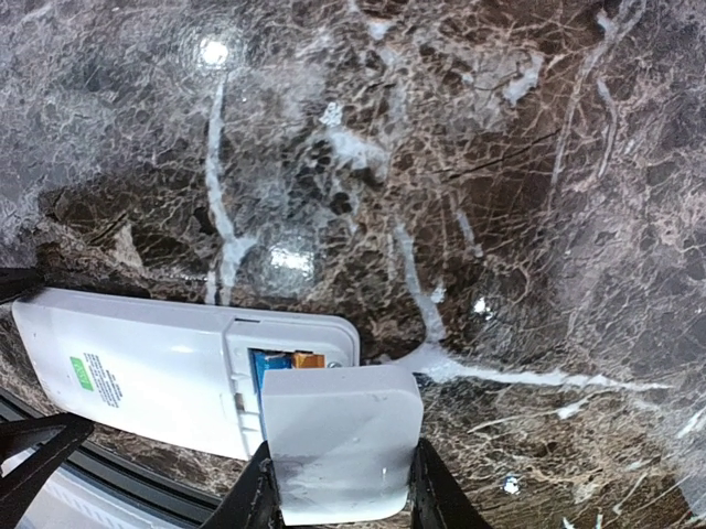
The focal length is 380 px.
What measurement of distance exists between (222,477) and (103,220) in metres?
0.122

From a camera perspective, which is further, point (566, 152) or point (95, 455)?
point (95, 455)

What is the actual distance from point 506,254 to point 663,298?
62mm

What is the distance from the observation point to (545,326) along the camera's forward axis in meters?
0.101

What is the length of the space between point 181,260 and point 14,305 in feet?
0.264

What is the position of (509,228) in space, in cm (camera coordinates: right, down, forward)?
(4.4, -1.0, 9.2)

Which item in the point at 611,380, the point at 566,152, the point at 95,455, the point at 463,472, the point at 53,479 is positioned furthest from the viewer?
the point at 53,479

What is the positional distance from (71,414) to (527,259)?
0.632 feet

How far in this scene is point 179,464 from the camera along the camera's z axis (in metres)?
0.152

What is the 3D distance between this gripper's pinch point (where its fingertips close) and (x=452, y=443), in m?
0.050

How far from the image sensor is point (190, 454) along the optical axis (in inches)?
5.76

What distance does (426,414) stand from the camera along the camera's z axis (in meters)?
0.118

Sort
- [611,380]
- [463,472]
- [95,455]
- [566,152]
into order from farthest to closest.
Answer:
1. [95,455]
2. [463,472]
3. [611,380]
4. [566,152]

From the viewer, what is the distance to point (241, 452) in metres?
0.116

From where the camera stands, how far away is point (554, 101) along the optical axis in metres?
0.078

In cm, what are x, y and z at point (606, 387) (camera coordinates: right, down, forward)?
(9.3, 4.3, 10.6)

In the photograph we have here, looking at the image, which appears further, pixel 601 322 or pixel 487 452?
pixel 487 452

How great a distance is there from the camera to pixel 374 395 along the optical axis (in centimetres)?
7.7

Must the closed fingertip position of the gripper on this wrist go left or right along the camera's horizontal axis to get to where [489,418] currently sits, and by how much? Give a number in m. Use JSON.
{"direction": "right", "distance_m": 0.050}

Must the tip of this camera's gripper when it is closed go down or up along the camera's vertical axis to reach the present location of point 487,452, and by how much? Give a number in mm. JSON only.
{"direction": "down", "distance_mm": 18}

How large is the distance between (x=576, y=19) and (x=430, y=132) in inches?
2.03

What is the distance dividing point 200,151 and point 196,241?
0.088 ft

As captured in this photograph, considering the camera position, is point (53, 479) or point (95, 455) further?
point (53, 479)

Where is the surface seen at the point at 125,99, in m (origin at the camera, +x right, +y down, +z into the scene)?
(-0.065, -0.049, 0.092)

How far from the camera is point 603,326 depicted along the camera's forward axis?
98 mm

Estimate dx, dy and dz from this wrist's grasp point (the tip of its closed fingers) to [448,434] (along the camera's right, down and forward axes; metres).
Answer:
(0.037, 0.008, 0.027)

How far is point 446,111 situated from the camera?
84 millimetres
